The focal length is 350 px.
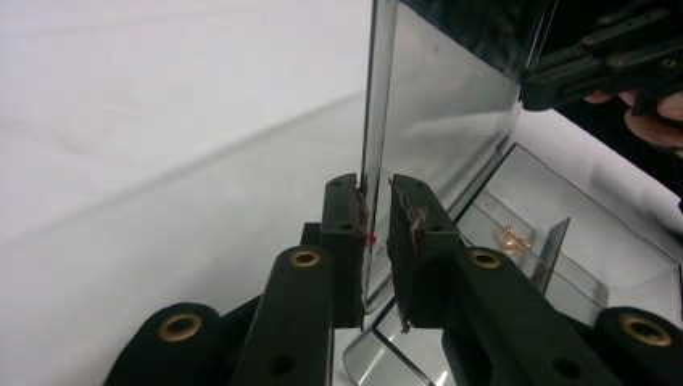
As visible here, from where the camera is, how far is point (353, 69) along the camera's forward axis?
320 millimetres

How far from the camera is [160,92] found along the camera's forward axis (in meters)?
0.220

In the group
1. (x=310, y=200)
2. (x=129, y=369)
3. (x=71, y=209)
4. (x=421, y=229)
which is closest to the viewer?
(x=129, y=369)

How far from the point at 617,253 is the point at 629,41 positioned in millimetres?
135

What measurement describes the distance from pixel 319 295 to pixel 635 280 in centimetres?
26.1

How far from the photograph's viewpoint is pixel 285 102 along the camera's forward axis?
255 millimetres

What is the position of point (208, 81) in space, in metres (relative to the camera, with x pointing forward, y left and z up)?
(0.242, 0.092, 0.078)

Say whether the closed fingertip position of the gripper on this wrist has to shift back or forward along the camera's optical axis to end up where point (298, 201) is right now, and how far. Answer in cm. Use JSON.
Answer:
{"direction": "forward", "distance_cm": 8.7}

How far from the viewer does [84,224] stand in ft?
0.501

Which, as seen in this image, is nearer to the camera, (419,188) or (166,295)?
(419,188)

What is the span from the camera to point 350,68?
1.048 ft

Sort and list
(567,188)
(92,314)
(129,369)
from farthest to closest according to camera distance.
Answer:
1. (567,188)
2. (92,314)
3. (129,369)

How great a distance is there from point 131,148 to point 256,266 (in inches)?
3.72

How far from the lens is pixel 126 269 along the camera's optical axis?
0.147 meters

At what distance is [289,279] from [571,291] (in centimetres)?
22.8

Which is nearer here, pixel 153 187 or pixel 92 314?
pixel 92 314

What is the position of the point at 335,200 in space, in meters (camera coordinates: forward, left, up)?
(0.094, 0.002, -0.002)

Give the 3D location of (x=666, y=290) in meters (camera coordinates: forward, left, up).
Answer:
(0.203, -0.190, -0.057)

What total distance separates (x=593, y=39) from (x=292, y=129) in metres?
0.204

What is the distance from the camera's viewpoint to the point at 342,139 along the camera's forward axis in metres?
0.250

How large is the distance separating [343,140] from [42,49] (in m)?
0.193

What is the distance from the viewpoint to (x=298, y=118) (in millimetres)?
249

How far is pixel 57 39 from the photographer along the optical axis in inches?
8.62

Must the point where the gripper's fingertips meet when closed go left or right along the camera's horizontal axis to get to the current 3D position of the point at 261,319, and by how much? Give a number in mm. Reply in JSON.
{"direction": "left", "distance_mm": 23}

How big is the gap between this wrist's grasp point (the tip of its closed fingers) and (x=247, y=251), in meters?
0.082

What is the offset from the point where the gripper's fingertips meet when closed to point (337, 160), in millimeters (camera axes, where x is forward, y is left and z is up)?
(120, 12, 30)

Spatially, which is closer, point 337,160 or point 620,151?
point 337,160
